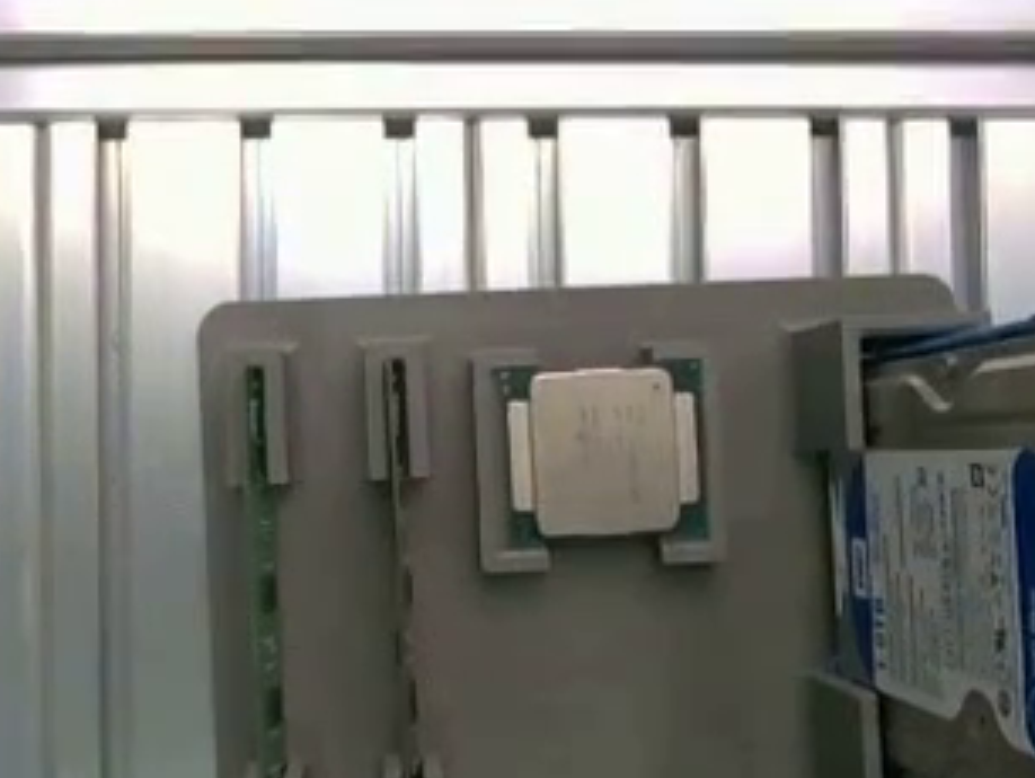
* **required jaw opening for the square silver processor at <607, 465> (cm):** 4.0
